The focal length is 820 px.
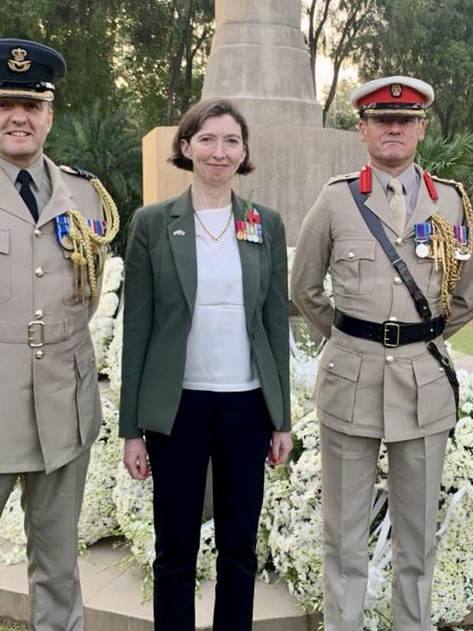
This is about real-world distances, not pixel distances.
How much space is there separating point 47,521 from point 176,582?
0.46 m

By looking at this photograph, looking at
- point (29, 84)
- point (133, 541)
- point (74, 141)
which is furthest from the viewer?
point (74, 141)

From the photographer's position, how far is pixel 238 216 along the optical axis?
2.63 m

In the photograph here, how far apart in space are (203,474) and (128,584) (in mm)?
1037

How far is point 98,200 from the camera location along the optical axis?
2735mm

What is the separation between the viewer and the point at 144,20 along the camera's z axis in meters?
20.4

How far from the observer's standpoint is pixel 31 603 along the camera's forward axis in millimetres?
2661

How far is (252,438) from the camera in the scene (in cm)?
261

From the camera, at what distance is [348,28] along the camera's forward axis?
23.4m

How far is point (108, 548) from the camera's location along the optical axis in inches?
149

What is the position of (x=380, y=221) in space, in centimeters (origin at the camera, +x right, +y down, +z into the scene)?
(49, -32, 272)

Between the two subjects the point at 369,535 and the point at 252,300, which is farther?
the point at 369,535

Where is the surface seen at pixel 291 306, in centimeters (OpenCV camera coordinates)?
(31, -5, 464)

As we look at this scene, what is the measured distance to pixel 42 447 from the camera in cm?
246

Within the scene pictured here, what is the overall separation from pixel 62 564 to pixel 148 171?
3200 millimetres

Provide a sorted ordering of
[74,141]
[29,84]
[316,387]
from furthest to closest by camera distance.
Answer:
[74,141]
[316,387]
[29,84]

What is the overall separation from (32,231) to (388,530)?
6.16 ft

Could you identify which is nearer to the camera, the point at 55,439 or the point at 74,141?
the point at 55,439

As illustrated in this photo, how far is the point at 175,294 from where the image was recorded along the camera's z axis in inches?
99.0

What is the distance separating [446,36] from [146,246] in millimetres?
21771

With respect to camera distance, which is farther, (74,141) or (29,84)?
(74,141)

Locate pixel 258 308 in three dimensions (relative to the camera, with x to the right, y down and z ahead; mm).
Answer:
(70, -23, 2590)

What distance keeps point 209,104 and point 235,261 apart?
49 cm
